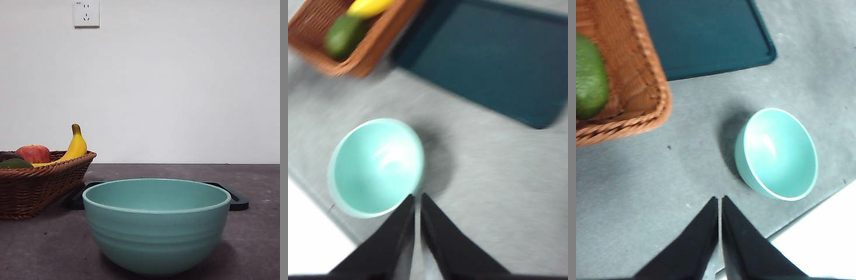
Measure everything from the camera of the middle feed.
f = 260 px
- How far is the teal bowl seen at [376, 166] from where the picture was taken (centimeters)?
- 36.9 cm
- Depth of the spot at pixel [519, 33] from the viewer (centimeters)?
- 37.1 cm
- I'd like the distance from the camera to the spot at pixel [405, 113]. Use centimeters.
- 38.9 cm
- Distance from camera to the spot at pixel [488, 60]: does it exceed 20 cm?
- yep
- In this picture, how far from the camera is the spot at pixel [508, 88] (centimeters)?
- 34.7 cm
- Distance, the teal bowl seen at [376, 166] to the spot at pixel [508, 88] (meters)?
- 0.208 m
